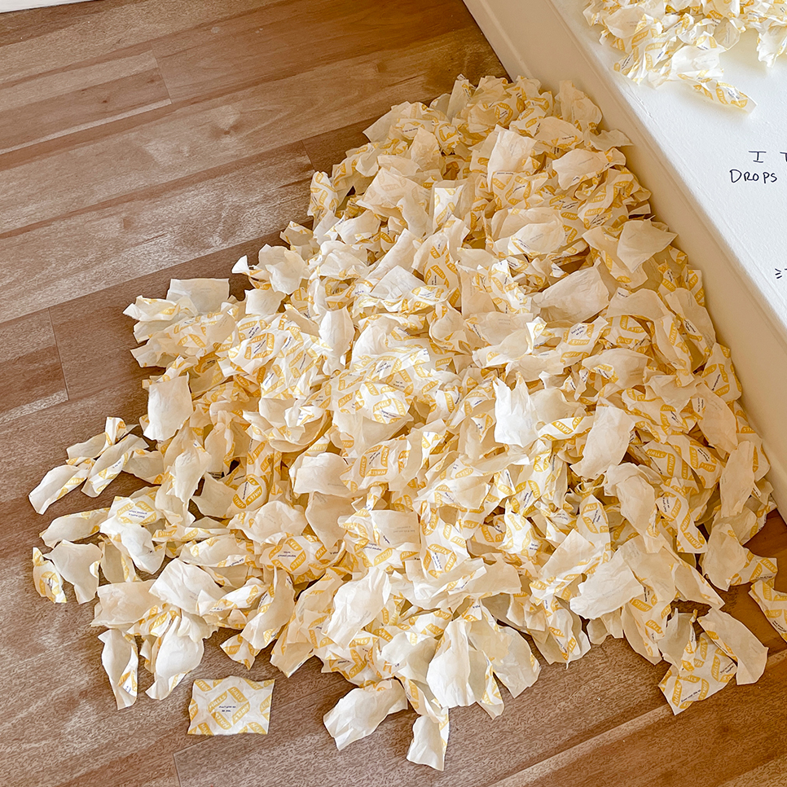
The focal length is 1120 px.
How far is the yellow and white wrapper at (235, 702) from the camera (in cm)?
120.7
